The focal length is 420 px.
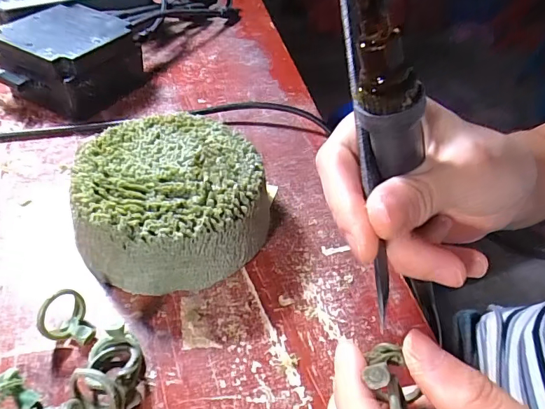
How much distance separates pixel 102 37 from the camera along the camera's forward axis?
310mm

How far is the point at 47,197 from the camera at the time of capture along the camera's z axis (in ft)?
0.855

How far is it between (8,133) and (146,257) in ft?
0.592

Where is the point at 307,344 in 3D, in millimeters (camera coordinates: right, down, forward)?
(17, 69, 208)

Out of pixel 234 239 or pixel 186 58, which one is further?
pixel 186 58

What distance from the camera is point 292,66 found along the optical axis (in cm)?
40.7

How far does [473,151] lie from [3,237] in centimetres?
24.3

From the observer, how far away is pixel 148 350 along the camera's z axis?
0.200 metres

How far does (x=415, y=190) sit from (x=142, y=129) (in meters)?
0.162

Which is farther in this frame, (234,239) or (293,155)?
(293,155)

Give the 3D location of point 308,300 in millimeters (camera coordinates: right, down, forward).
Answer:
(19, 51, 225)

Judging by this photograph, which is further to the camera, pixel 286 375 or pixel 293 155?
pixel 293 155

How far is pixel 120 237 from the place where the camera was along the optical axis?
0.200m

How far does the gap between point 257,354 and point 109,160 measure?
125mm

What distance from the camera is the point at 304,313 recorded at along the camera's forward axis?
0.723 feet

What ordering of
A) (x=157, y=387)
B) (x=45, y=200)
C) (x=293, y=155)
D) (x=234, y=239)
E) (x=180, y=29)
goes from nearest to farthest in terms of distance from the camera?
(x=157, y=387)
(x=234, y=239)
(x=45, y=200)
(x=293, y=155)
(x=180, y=29)

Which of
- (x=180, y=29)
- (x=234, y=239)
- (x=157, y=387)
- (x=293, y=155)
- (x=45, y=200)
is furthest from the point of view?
(x=180, y=29)

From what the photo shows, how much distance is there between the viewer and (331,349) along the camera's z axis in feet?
0.683

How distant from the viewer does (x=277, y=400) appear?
0.189 metres

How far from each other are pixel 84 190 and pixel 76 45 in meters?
0.143

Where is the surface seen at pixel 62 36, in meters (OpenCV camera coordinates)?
(-0.153, -0.123, 0.310)

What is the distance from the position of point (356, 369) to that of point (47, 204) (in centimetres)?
21.0

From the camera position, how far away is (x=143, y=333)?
20.5 cm
